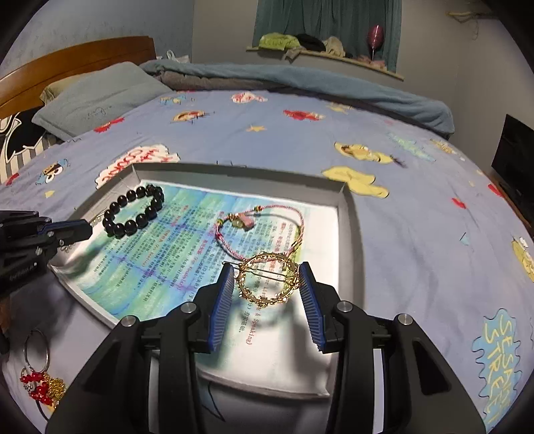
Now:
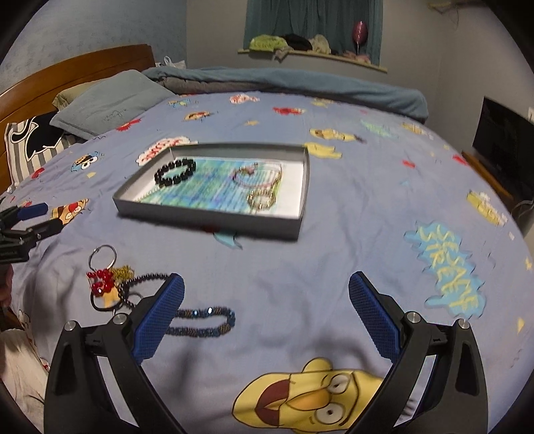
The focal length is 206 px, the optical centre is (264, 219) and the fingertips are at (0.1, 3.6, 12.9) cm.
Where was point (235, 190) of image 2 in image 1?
[218, 264]
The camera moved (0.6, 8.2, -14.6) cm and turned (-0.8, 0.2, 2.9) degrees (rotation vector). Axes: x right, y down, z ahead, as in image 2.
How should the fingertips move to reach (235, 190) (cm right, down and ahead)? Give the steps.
Same point in image 1: (218, 264)
Lens distortion: small
Corrected for the turn = (218, 264) rotated by (0.8, -0.2, -2.9) degrees = (220, 263)
Shift in y = 263 - 190 = 73 px
Pixels from centre = 263 - 219 = 44 px
Depth = (focal length · move down - pixels from centre · move ahead) / shift = (206 · 8.2 - 44 · (-14.6)) / 73 = (1689.2 - (-642.4)) / 73 = 2331.6 / 73 = 31.9 cm
Right of the camera = (x - centre x) · depth / focal length = (235 - 264) · 31.9 / 206 = -4.5 cm
Down from the camera = (y - centre y) · depth / focal length = (190 - 219) · 31.9 / 206 = -4.5 cm
Offset = (right, down, depth) - fingertips = (-4.5, -4.5, 31.9) - (0.1, 3.6, 12.9) = (-4.6, -8.1, 19.0) cm
Between the fingers? no
